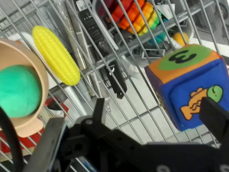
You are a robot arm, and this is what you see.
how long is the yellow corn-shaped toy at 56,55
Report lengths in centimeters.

About 9.1 cm

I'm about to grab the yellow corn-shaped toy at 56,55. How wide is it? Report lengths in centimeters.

About 3.1 cm

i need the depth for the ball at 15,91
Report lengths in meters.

About 0.206 m

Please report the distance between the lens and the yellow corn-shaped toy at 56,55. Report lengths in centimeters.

About 23.0 cm

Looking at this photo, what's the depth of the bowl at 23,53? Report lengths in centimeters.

About 19.9 cm

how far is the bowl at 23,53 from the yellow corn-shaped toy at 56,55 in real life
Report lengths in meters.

About 0.040 m

